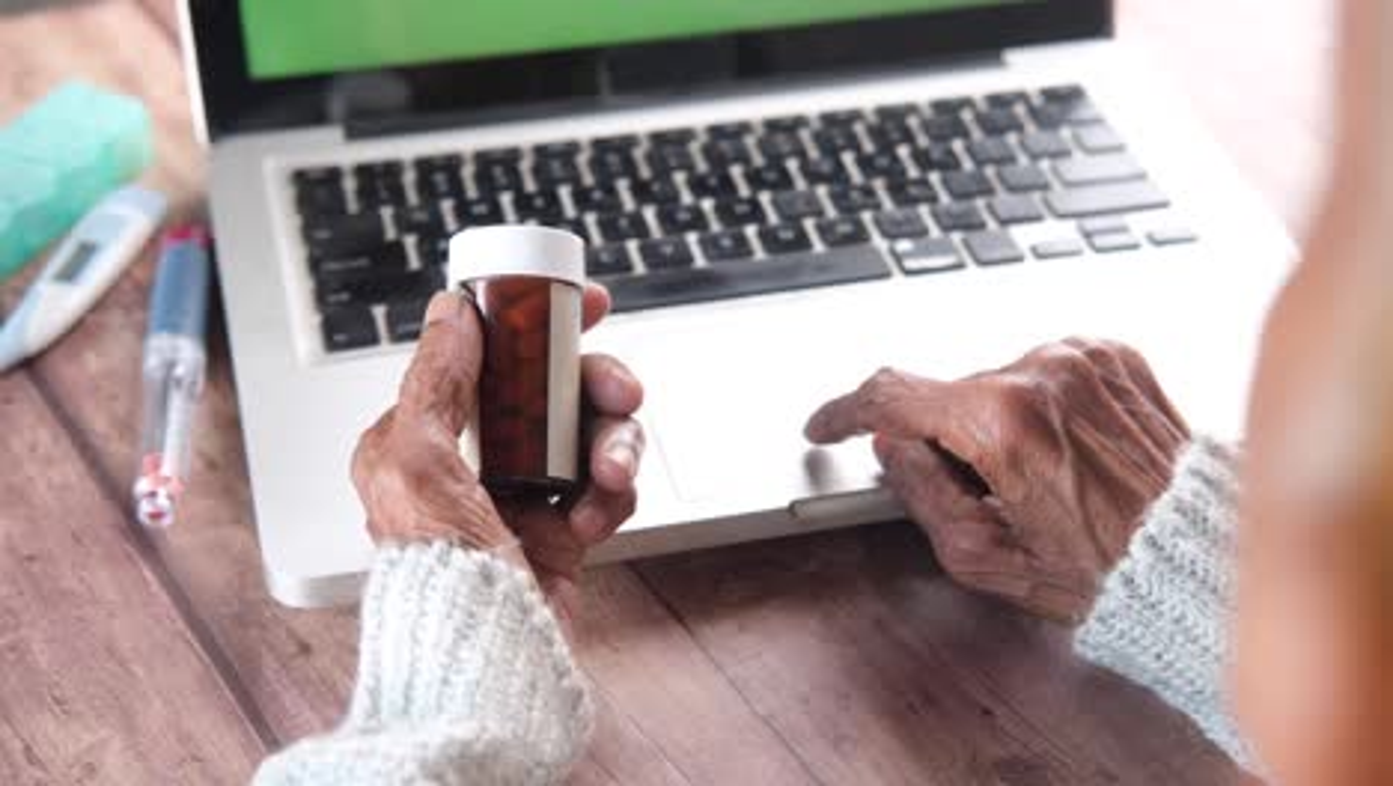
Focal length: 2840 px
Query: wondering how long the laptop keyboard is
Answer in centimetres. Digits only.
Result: 27
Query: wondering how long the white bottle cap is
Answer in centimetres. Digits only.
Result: 4
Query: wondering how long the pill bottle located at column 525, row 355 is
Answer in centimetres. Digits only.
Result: 7
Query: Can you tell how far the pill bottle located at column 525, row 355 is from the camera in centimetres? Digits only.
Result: 76
